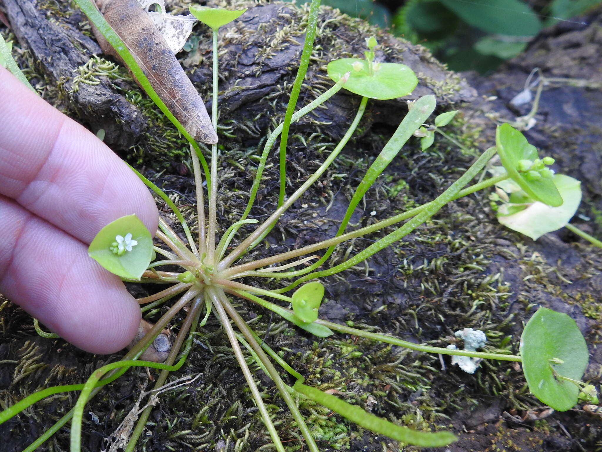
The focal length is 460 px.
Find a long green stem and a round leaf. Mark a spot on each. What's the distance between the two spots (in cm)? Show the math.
Long green stem: at (349, 234), depth ≈ 9.9 cm
Round leaf: at (550, 347), depth ≈ 9.5 cm
Difference across the image ≈ 4.7 cm
Depth difference = 9.9 - 9.5 = 0.4 cm
Straight-line distance = √(difference across the image² + depth difference²) = √(4.7² + 0.4²) = 4.7 cm
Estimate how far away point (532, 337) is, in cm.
9.0
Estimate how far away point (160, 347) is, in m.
0.102
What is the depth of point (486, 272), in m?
0.124
